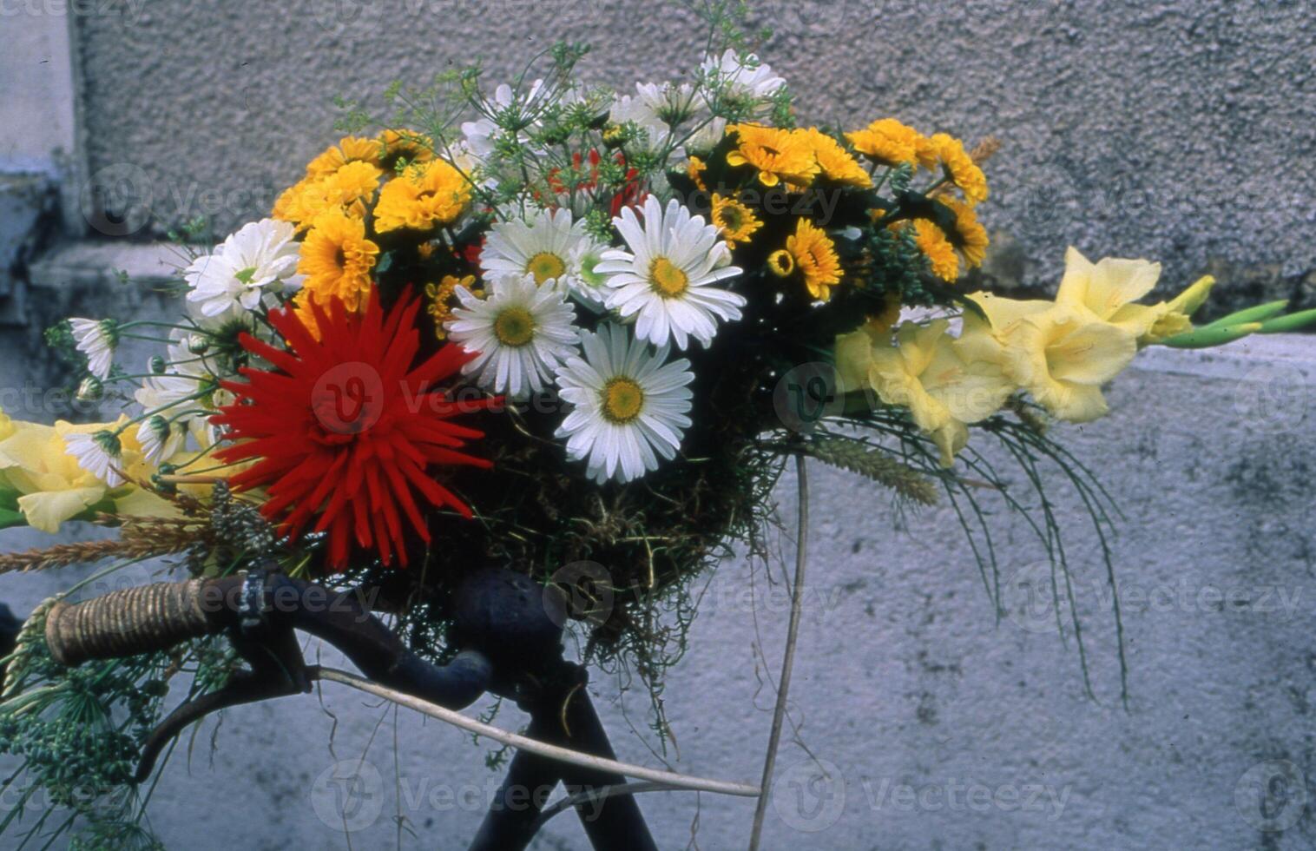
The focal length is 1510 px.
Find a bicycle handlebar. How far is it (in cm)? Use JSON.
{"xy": [258, 609], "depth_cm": 78.2}
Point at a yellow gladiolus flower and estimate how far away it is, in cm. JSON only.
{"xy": [1050, 352], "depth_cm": 97.1}
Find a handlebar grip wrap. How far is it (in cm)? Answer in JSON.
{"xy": [127, 622], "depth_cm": 79.1}
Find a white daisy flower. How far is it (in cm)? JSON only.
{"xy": [622, 405], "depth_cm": 90.7}
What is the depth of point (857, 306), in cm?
96.1
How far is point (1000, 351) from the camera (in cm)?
96.0
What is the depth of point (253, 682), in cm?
82.0
